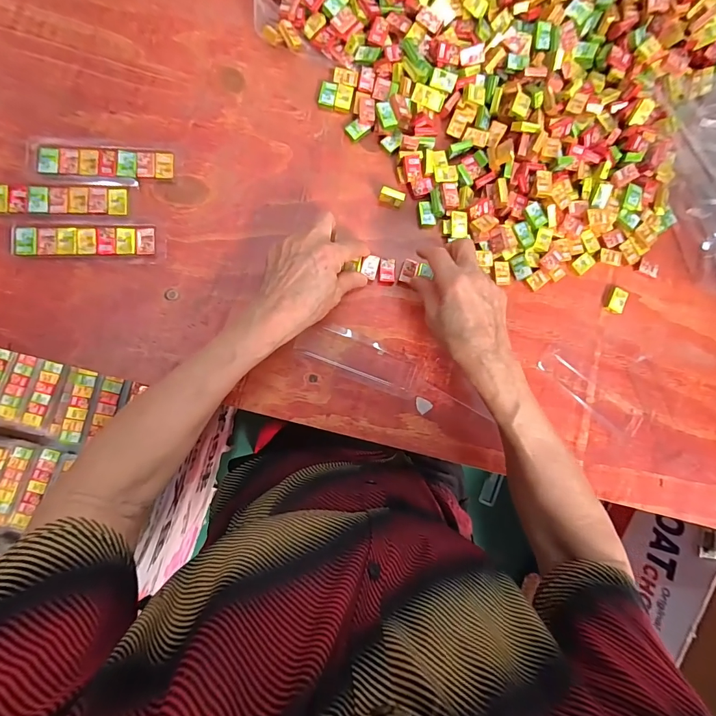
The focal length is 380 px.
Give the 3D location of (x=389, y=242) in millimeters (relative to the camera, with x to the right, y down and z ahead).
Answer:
(33, -122, 404)

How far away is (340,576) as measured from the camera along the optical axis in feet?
0.88

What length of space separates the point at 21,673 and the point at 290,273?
0.28m

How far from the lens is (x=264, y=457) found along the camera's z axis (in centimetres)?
45.2

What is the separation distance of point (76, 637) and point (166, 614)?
0.06 meters

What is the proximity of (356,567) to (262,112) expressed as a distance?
0.44m

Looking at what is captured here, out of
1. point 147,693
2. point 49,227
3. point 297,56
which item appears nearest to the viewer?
point 147,693

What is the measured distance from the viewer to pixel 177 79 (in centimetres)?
39.5

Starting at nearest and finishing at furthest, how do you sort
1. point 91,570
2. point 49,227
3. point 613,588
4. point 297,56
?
point 91,570, point 613,588, point 49,227, point 297,56

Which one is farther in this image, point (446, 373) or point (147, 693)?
point (446, 373)

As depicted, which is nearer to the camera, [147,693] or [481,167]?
[147,693]

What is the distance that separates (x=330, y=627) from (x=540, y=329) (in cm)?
35.1

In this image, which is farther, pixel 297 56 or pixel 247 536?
pixel 297 56

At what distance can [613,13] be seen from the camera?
17.30 inches

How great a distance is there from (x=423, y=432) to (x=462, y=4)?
0.46 m

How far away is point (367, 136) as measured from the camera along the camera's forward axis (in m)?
0.41

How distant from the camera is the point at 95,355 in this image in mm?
360

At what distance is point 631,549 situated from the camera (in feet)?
2.80

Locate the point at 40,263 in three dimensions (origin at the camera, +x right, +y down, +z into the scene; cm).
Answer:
(-29.6, -8.8, 35.9)

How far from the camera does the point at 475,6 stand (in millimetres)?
418

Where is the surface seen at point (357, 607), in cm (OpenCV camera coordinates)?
(0.0, 16.7, 25.8)

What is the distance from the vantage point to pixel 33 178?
1.188ft

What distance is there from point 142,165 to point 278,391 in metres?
0.26
